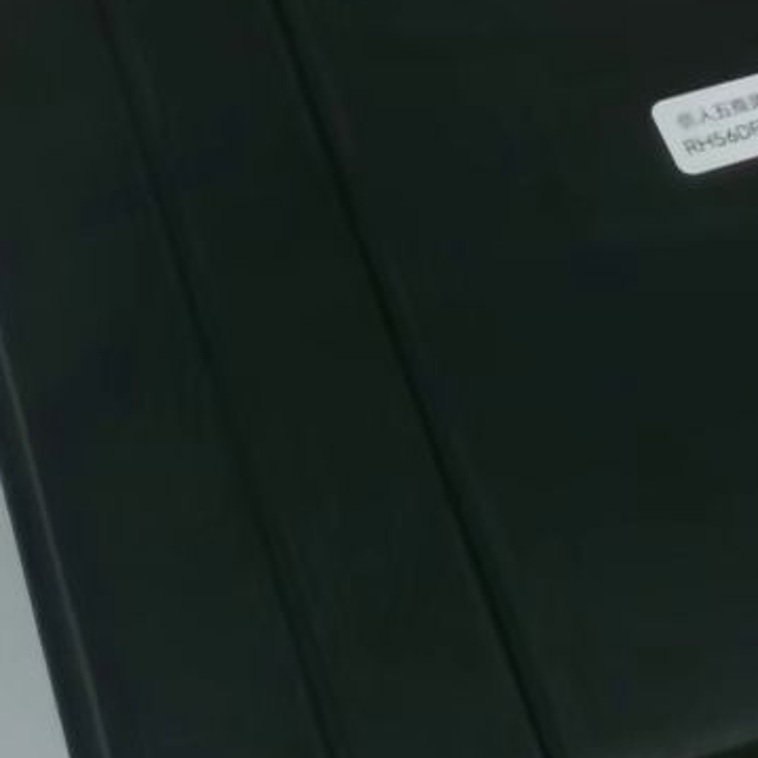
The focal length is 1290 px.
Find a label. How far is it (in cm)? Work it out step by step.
Position in the image: (744, 129)
Endpoints: (733, 79), (755, 156)
Apparent size = √((755 − 733)² + (156 − 79)²) = 80 px
True size ≈ 1.4 cm
Depth = focal length × true size / apparent size = 1290 × 1.4 / 80 = 22.6 cm
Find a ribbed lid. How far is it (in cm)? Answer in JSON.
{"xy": [444, 501], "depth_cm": 19.6}
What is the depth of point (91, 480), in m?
0.200
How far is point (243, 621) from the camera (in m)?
0.191
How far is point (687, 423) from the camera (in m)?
0.199
